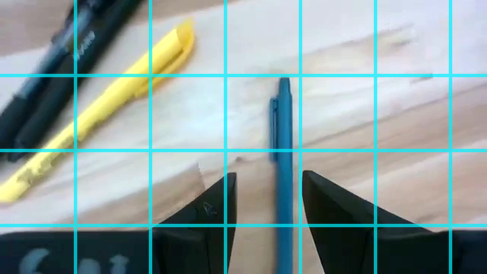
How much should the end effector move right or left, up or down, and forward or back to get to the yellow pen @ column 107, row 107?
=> Left: 3.4 inches; up: 1.0 inches; forward: 1.4 inches
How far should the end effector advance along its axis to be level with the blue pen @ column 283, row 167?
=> Approx. 1.3 inches
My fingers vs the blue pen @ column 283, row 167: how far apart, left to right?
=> Right: 0.5 inches
